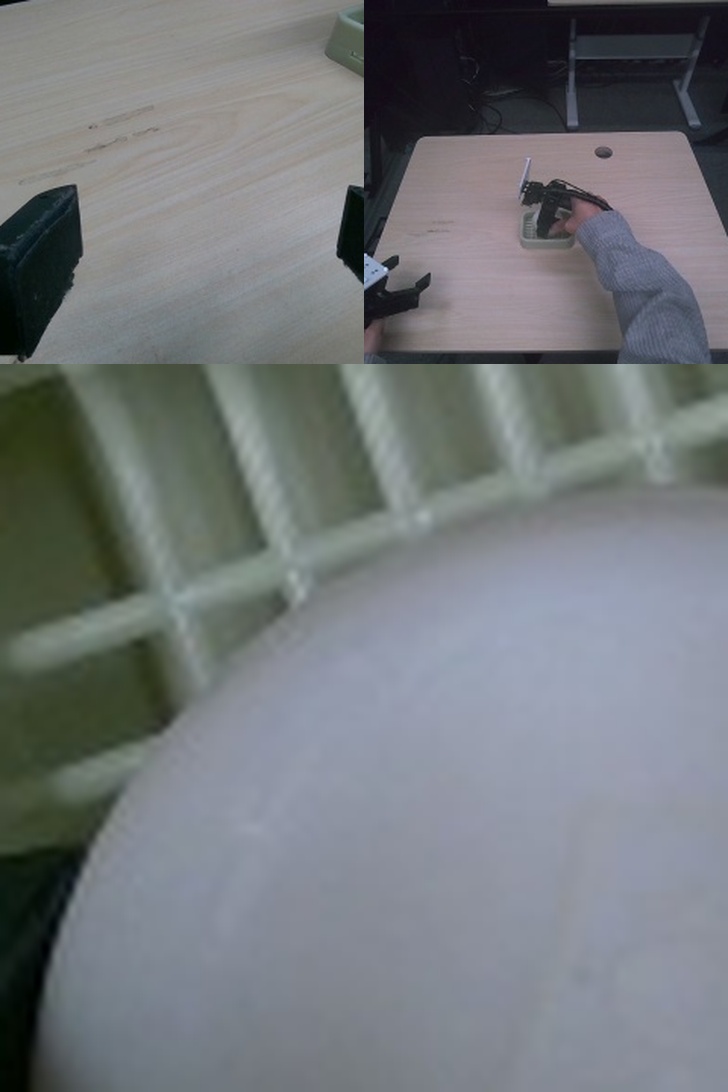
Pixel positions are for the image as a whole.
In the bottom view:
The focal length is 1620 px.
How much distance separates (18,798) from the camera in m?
0.111

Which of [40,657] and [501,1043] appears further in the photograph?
[40,657]

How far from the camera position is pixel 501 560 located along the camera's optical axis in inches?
2.90

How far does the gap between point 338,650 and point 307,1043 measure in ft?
0.058

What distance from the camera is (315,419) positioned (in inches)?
4.48

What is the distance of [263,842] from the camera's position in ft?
0.239

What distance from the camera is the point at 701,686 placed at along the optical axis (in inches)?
2.77

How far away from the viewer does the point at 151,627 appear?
0.117 metres

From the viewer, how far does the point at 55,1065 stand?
7.8cm

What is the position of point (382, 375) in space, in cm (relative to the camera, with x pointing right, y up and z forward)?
(0.1, 2.4, 11.1)

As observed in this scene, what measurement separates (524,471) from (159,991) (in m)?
0.054

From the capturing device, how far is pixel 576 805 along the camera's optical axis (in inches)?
2.75

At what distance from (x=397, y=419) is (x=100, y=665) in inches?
1.08

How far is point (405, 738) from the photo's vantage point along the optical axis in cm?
7.2

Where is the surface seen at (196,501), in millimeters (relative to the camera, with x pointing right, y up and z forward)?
(-12, 16, 116)

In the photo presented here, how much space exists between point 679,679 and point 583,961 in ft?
0.043

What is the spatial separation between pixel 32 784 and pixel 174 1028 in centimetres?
4.3

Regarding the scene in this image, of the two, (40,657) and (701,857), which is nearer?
(701,857)

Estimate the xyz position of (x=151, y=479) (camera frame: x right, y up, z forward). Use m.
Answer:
(-0.014, 0.017, 0.115)
